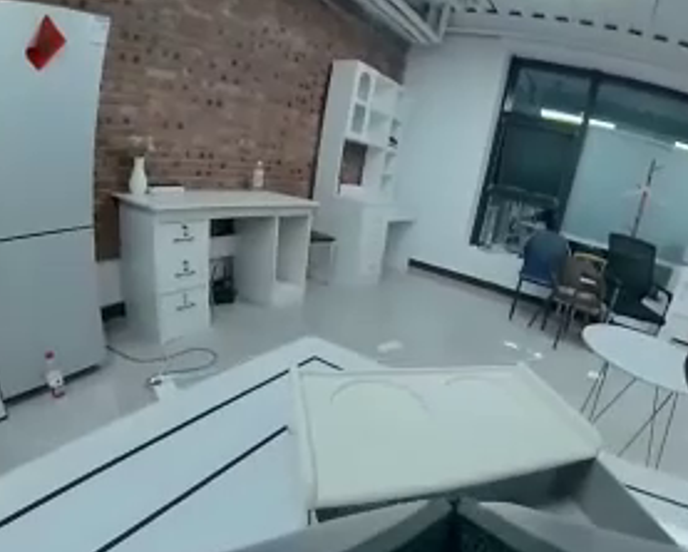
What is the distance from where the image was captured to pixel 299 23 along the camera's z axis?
284.5 cm

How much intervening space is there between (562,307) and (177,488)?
363.1 cm

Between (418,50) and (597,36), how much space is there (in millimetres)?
1951

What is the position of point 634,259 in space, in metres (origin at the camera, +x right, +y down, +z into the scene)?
(2.421, -0.203, 2.565)

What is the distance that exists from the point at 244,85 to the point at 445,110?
2.261 m

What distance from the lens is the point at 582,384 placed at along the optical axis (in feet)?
6.920

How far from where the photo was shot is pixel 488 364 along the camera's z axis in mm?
2280

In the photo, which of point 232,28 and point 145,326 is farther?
point 232,28

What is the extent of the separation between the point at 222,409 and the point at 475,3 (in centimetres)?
436.4

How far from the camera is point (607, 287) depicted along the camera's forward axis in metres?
2.657

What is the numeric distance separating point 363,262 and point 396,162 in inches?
54.34

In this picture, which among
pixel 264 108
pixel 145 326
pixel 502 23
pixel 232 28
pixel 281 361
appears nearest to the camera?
pixel 281 361

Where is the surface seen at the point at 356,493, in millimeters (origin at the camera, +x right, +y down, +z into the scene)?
(3, 133, 211)

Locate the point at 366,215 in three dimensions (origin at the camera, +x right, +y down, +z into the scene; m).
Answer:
(0.182, -0.522, 3.234)

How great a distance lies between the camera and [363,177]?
3.997m

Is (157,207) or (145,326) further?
(145,326)

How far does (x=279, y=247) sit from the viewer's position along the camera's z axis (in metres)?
2.956

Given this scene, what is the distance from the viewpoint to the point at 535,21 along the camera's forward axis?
3.174m

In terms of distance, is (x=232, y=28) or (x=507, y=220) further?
(x=507, y=220)

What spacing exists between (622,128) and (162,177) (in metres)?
4.150

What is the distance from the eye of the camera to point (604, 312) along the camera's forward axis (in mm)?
2565

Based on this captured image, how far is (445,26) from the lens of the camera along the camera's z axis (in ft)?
12.050

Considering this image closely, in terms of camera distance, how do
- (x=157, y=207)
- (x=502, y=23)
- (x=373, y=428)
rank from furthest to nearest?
(x=502, y=23) > (x=157, y=207) > (x=373, y=428)
